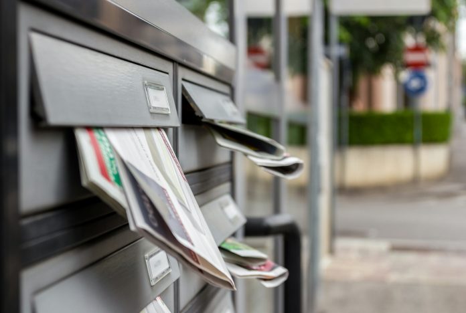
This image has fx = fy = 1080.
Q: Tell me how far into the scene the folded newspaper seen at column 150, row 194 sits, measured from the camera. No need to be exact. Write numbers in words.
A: four feet
